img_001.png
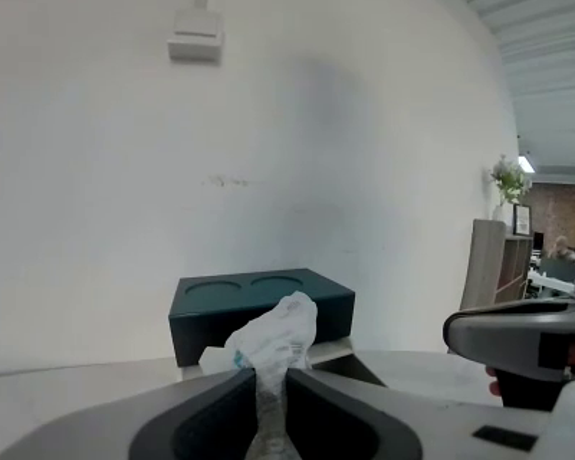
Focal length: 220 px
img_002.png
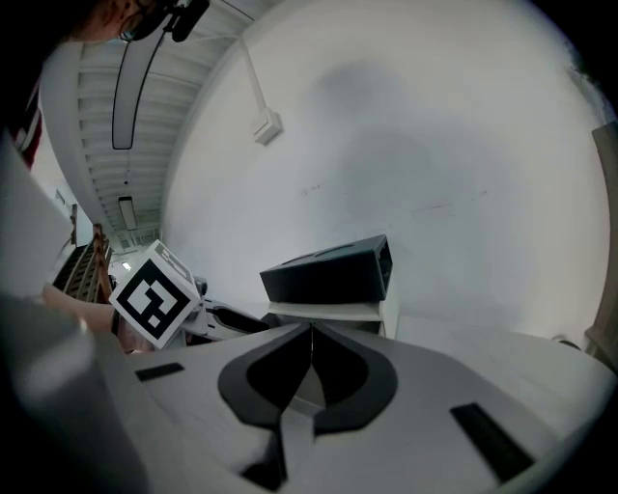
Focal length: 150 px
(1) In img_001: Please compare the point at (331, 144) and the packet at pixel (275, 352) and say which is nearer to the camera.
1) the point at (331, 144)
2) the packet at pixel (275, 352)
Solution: 2
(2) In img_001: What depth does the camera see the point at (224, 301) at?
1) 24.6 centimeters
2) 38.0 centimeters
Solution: 1
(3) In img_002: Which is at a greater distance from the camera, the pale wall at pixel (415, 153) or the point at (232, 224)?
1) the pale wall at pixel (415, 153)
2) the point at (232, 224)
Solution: 2
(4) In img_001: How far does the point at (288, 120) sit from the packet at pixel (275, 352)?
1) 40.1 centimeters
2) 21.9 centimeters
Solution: 1
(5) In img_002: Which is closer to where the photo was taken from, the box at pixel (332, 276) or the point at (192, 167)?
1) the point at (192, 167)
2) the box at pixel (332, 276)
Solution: 2
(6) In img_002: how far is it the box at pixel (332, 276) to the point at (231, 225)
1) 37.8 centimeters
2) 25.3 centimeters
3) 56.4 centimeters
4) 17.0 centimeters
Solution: 3
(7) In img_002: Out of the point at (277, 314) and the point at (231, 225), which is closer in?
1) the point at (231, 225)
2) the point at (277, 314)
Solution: 2
